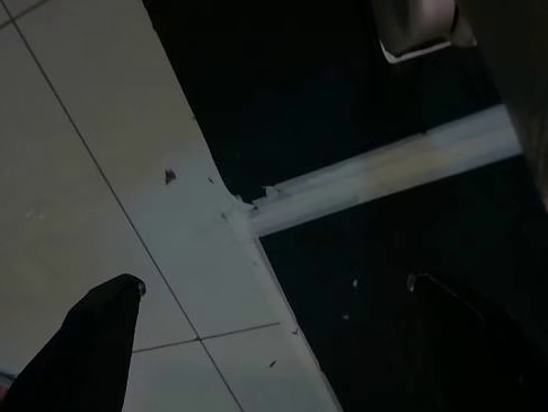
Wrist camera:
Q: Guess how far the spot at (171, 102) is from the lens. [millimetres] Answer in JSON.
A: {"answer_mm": 653}
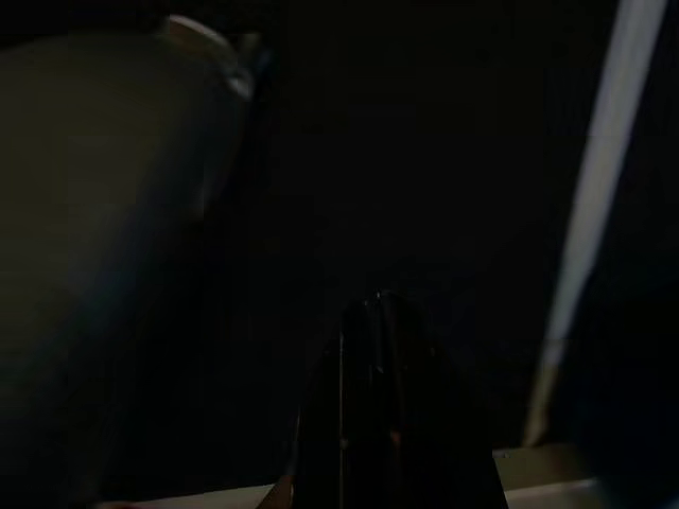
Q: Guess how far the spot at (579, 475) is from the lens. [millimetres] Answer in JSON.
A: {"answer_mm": 835}
